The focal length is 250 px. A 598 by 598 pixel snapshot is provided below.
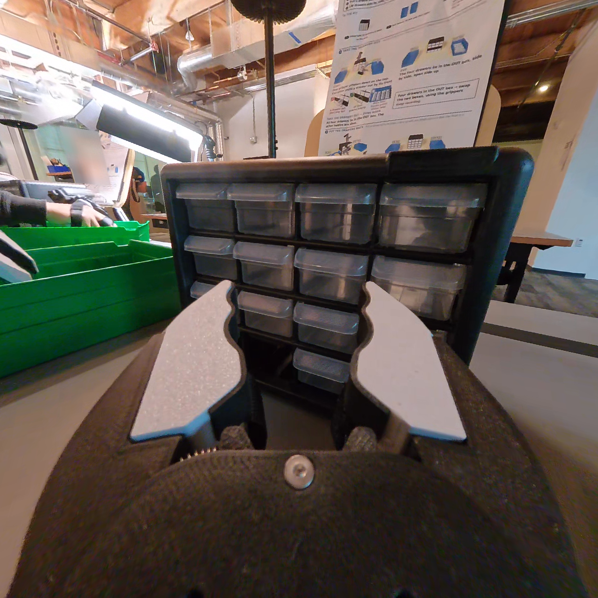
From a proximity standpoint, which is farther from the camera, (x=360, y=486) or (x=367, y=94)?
(x=367, y=94)

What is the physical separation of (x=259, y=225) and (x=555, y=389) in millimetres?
364

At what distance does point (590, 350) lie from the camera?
359 millimetres

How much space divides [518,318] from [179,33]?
602.0 centimetres

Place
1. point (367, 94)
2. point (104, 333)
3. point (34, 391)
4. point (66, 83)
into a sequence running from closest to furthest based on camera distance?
1. point (34, 391)
2. point (104, 333)
3. point (367, 94)
4. point (66, 83)

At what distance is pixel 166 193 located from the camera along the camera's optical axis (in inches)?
8.90

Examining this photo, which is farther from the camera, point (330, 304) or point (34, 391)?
point (34, 391)

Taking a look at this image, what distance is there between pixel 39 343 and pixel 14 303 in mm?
55

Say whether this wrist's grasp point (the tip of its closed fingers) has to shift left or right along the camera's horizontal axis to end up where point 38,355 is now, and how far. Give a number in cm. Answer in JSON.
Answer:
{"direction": "left", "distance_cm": 29.9}

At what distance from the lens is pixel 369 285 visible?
0.396 feet

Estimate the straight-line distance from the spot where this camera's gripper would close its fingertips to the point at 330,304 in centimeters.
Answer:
6.5

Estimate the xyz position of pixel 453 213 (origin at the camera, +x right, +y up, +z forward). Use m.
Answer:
(0.091, 0.050, 0.147)

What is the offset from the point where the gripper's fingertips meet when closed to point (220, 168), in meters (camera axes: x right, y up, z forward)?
(-0.062, 0.095, 0.054)

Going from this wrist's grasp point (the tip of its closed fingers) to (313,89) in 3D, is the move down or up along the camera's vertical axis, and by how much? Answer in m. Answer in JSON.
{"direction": "up", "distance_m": 3.585}

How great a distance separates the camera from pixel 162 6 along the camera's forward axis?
3198mm

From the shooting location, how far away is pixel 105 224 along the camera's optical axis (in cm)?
71.8

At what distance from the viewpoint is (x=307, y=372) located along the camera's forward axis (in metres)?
0.223

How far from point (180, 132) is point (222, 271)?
73.4 cm

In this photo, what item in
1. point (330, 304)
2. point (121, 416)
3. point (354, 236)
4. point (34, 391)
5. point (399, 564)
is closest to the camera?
point (399, 564)

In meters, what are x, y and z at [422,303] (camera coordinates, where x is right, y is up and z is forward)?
(0.085, -0.003, 0.172)

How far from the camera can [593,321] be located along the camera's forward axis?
0.451 metres

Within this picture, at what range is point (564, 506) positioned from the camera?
170 millimetres

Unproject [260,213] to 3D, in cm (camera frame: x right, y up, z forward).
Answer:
(-3.1, 7.0, 20.4)

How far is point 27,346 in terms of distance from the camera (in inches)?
10.91

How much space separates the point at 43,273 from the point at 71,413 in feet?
1.045

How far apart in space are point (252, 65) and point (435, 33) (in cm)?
454.9
